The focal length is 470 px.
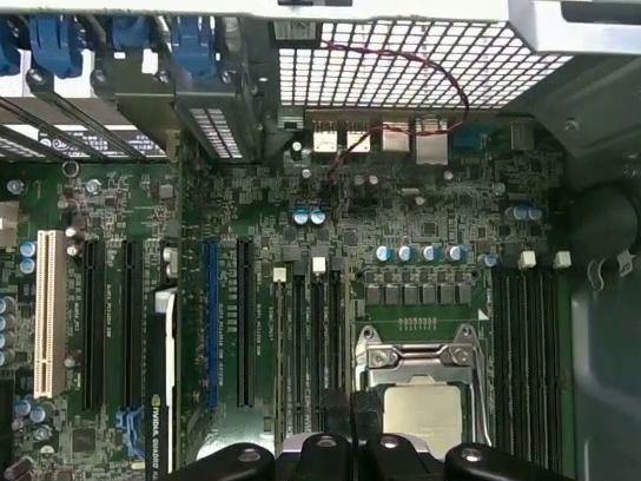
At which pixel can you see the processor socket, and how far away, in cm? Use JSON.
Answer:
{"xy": [421, 395], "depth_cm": 25.6}

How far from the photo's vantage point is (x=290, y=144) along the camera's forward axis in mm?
262

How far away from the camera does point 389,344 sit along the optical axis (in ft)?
0.848

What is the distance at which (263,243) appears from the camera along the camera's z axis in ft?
0.853

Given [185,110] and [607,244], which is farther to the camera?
[607,244]

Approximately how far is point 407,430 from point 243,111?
18.8 cm

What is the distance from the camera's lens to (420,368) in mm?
257

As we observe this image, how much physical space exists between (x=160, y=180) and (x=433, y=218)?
0.155m

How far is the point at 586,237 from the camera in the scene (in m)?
0.257

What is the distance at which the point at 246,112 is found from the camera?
17.4 centimetres

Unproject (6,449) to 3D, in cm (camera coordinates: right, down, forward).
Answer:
(-16.1, 10.8, 23.9)

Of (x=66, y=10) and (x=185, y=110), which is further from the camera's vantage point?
(x=185, y=110)

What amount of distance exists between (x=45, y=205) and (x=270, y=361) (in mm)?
150

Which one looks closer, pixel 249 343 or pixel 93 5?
pixel 93 5

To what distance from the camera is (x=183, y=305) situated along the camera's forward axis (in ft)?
0.626

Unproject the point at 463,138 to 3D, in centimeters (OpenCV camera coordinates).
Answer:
(8.1, -5.7, 26.2)

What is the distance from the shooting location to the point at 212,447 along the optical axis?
0.251 m

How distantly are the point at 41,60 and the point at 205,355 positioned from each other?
14.9 centimetres
